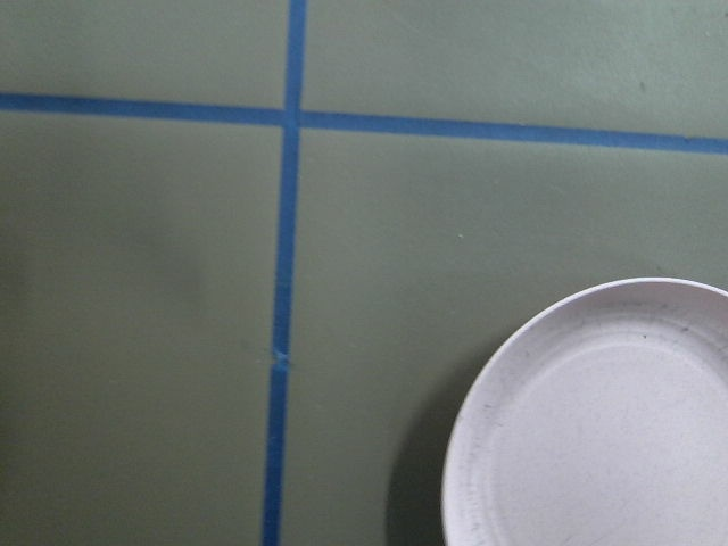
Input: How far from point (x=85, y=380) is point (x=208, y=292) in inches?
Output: About 3.2 inches.
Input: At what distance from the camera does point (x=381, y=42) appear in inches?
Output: About 11.8 inches.
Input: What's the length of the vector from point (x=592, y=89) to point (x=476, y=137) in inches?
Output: About 3.0 inches.
